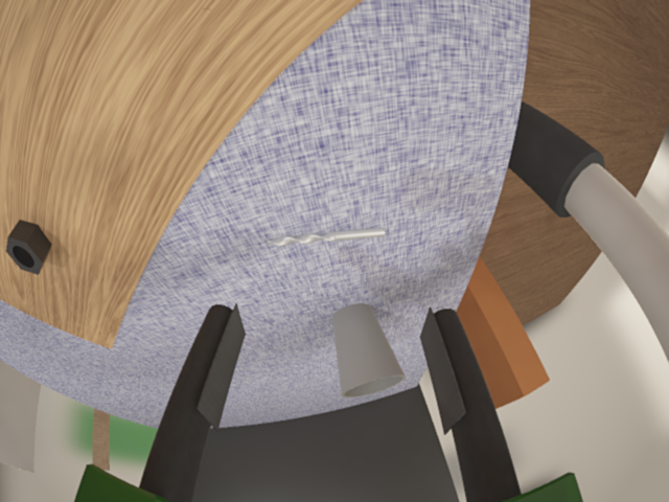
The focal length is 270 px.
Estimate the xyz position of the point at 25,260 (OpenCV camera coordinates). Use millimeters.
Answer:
(-252, 8, 118)

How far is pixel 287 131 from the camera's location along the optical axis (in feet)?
0.454

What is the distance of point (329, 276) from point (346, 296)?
0.041m

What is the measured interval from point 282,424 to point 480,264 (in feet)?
4.215

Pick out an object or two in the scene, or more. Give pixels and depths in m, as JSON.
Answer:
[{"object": "nut", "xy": [31, 244], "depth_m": 0.111}, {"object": "cup", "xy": [363, 352], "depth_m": 0.242}]

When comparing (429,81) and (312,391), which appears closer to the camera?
(429,81)

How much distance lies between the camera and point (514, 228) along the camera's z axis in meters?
1.724

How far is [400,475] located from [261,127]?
0.896 meters

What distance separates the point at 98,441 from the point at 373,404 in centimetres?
233.4

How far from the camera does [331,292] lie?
0.854 feet

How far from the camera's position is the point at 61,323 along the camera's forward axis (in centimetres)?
20.2

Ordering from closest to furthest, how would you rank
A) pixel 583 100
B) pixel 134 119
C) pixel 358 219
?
pixel 134 119 → pixel 358 219 → pixel 583 100

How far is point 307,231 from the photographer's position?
197 mm

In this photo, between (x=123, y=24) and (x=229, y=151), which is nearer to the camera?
(x=123, y=24)

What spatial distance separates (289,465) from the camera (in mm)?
659

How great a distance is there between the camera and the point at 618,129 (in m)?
1.153

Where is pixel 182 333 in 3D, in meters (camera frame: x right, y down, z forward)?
(-0.169, 0.091, 0.262)

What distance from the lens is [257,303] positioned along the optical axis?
24.9 cm
